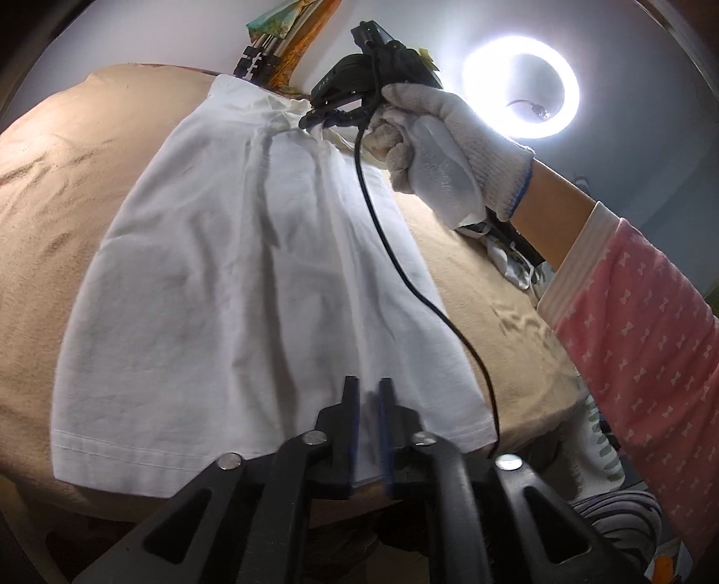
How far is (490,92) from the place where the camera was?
41.5 centimetres

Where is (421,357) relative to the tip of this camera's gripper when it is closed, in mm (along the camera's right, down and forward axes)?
(40, -3, 43)

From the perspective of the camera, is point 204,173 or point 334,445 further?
point 204,173

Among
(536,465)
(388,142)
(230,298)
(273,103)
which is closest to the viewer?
(230,298)

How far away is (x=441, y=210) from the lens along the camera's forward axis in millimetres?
198

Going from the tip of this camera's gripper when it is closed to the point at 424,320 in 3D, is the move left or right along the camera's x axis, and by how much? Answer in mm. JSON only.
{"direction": "right", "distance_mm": 48}

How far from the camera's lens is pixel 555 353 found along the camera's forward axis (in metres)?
0.413

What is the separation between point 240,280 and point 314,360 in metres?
0.056

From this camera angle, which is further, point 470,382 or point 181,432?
point 470,382

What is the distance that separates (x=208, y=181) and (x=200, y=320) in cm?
11.2

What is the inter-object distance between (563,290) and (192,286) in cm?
22.6

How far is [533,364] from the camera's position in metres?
0.318

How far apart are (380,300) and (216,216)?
0.119 meters

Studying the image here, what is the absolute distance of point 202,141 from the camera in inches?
6.90

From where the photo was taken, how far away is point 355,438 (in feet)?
0.274

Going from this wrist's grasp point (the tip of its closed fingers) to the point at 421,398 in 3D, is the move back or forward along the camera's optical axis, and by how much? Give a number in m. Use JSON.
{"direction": "forward", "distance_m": 0.023}

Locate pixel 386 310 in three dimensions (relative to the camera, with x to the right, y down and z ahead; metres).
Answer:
(0.018, 0.001, 0.180)

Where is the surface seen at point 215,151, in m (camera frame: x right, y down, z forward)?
(-0.121, -0.132, 0.178)

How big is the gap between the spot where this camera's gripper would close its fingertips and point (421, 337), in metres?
0.070

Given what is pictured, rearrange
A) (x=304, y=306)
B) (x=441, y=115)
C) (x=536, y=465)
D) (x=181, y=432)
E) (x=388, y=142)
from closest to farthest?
(x=181, y=432), (x=304, y=306), (x=441, y=115), (x=388, y=142), (x=536, y=465)

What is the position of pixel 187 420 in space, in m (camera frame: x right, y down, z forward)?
(-0.065, 0.042, 0.082)

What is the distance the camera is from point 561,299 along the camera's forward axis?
156 mm

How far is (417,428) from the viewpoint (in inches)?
3.41

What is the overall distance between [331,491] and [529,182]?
21.3 centimetres

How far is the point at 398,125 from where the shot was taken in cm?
18.9

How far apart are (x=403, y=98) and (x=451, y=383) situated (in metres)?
0.226

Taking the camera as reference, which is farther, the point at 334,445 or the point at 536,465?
the point at 536,465
